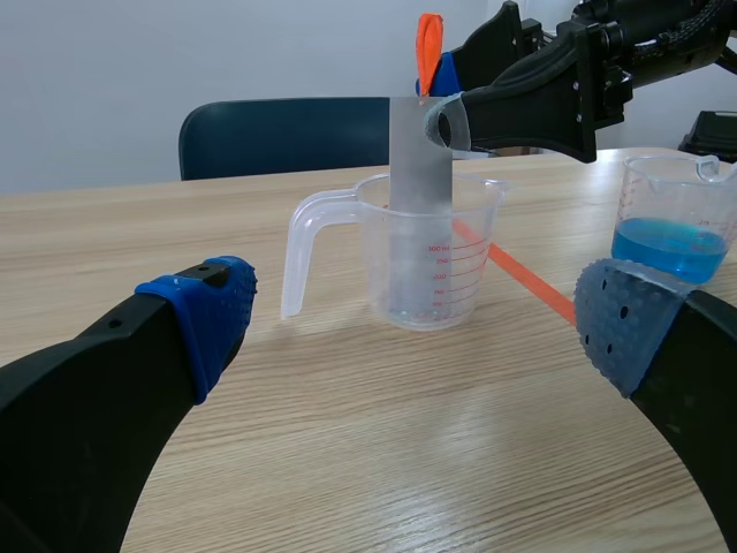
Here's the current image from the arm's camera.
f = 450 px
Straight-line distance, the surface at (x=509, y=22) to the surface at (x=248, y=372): 287 mm.
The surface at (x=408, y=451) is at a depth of 213 mm.
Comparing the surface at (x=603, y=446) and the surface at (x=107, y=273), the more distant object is the surface at (x=107, y=273).
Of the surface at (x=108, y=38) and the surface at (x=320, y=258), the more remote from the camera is the surface at (x=108, y=38).
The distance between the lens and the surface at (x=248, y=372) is 261 mm.
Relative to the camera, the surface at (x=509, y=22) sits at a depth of 307 mm.
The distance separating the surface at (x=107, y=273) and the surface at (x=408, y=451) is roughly 291 mm.
